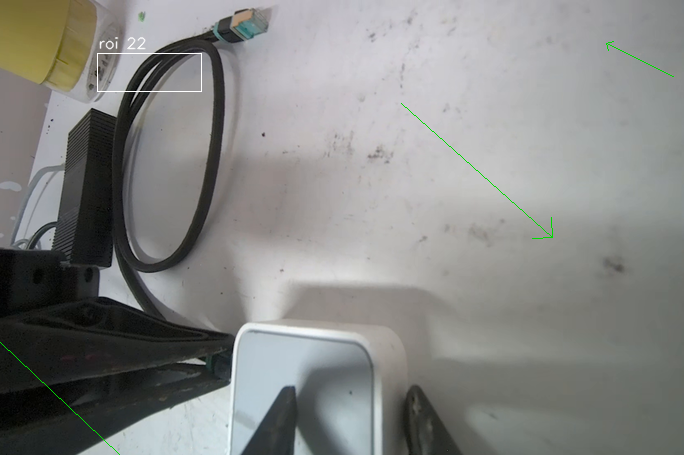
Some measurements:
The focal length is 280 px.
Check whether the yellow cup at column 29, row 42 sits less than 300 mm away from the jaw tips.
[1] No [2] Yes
[1]

